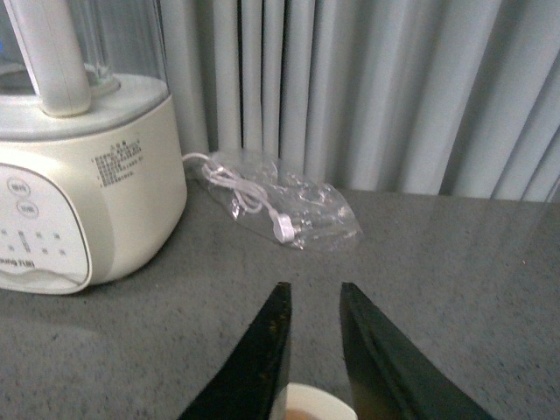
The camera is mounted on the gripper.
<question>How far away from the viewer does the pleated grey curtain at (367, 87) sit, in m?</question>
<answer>Roughly 0.494 m from the viewpoint.</answer>
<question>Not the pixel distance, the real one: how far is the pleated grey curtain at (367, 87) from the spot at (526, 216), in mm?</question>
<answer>Roughly 302 mm in a straight line.</answer>
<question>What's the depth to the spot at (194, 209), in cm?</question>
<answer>Roughly 49.3 cm.</answer>
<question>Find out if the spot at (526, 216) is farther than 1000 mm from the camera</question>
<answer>No</answer>
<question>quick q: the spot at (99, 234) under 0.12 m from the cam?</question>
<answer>No</answer>
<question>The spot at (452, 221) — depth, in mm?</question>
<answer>I'd say 493 mm.</answer>
